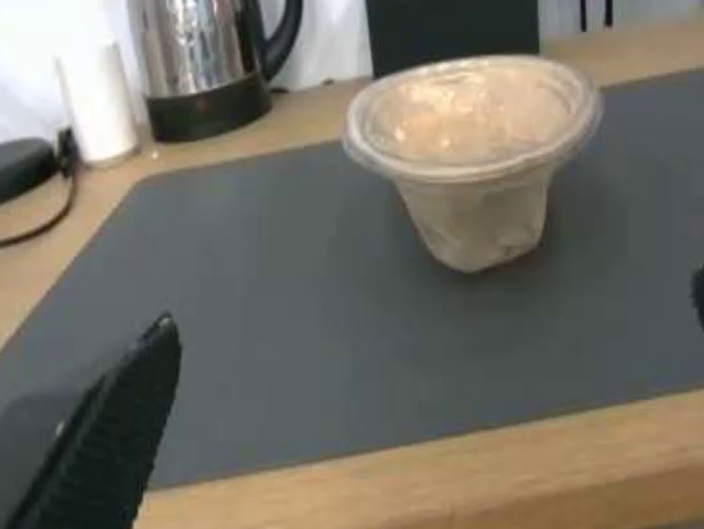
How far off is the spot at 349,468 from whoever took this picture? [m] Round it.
0.25 metres
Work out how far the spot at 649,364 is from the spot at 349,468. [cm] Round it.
13 centimetres
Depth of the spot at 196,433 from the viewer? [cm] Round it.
29 centimetres
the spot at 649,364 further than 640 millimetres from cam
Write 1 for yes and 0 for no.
0
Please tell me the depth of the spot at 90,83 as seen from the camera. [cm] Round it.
68 centimetres
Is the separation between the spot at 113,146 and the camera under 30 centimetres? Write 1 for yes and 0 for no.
0
